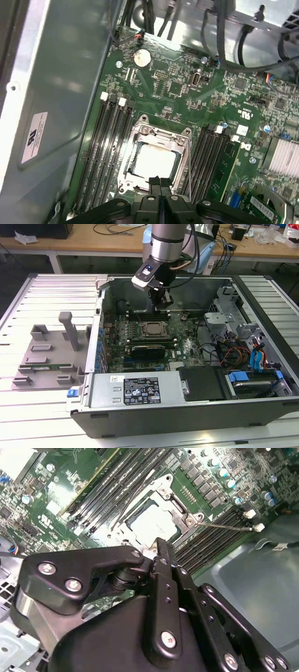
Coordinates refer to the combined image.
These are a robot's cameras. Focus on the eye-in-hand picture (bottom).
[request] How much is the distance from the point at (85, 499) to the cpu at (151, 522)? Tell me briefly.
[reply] Straight line: 3.1 inches.
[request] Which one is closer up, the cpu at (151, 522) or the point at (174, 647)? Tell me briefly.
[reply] The point at (174, 647), I think.
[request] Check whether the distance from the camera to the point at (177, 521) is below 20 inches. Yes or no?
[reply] Yes
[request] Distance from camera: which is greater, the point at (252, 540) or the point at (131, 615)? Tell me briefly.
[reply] That would be the point at (252, 540).
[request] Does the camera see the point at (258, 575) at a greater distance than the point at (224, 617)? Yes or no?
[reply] Yes
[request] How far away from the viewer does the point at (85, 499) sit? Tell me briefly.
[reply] I'd say 8.1 inches.
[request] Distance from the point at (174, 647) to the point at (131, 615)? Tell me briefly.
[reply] Roughly 0.9 inches.
